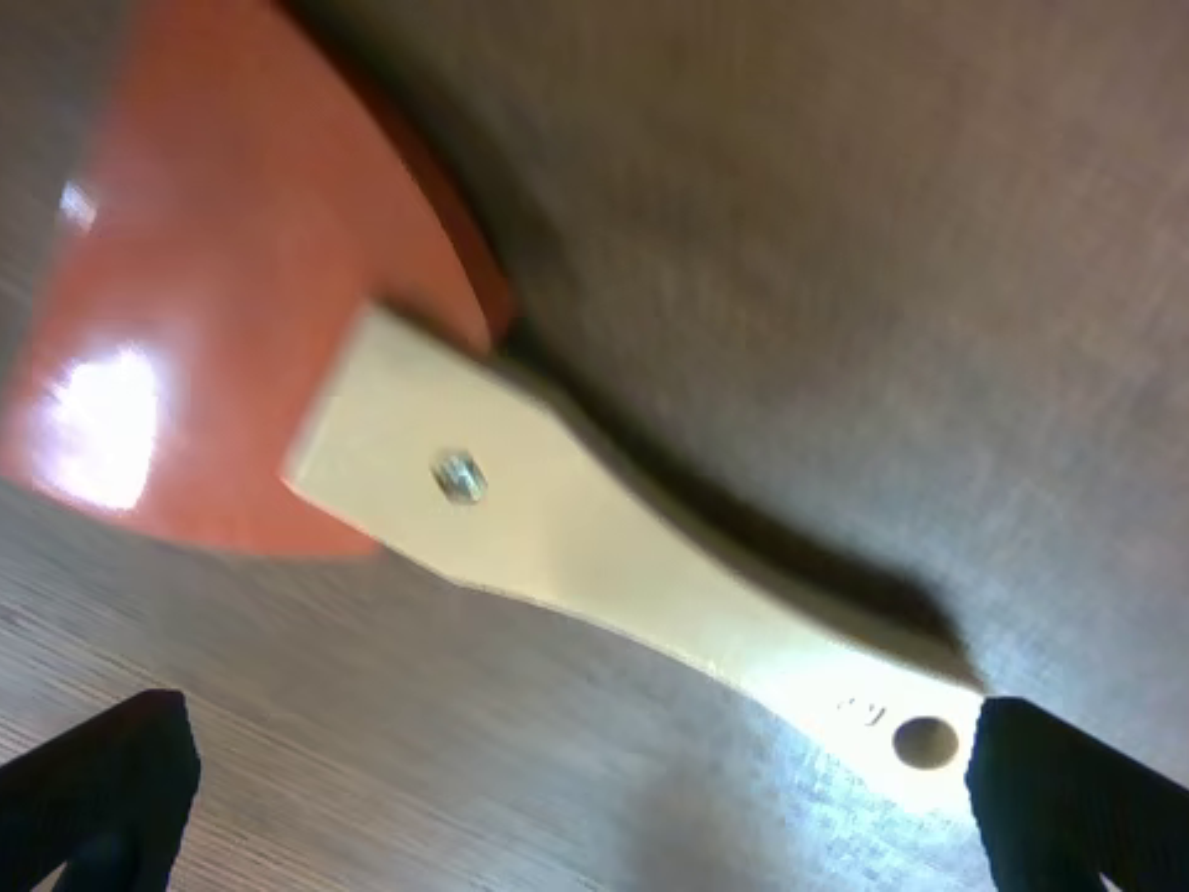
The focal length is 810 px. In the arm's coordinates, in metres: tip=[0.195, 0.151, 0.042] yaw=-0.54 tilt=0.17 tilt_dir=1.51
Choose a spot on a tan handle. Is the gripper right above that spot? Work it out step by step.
Tan handle: at (442, 459)
Where the gripper would land: (597, 598)
Gap right in the image ≈ -0.025 m
Gap up in the image ≈ 0.022 m
Image right, in the arm's axes = (cos(yaw), sin(yaw)) = (cos(-0.54), sin(-0.54)) = (0.858, -0.514)
Image up, in the arm's axes = (-sin(yaw), cos(yaw)) = (0.514, 0.858)
Move = gap right * image right + gap up * image up = -0.025 * (0.858, -0.514) + 0.022 * (0.514, 0.858) = (-0.010, 0.032) m
New position = tip + move = (0.195, 0.151) + (-0.010, 0.032) = (0.185, 0.183) m
Distance to move = sqrt((-0.010)^2 + 0.032^2) = 0.034 m
Lined up (within 0.02 m)? 0.034 >= 0.02, so no
